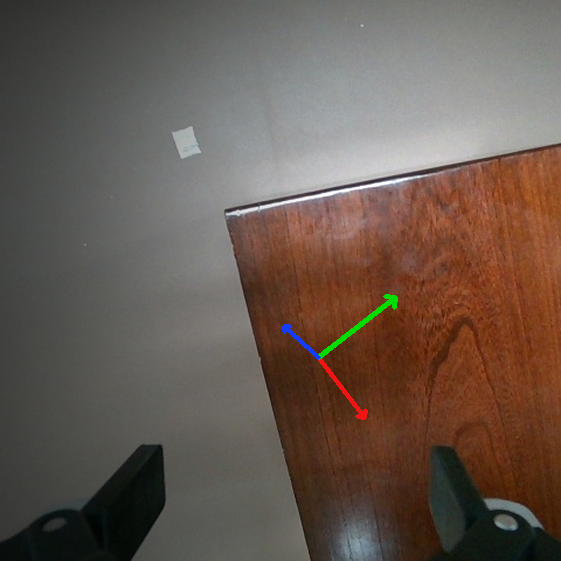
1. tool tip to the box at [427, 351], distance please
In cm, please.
About 20.4 centimetres.
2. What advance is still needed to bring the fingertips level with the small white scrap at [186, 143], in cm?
About 35.3 centimetres.
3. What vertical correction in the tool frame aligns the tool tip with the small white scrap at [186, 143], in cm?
Up: 19.0 centimetres.
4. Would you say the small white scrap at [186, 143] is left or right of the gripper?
Left.
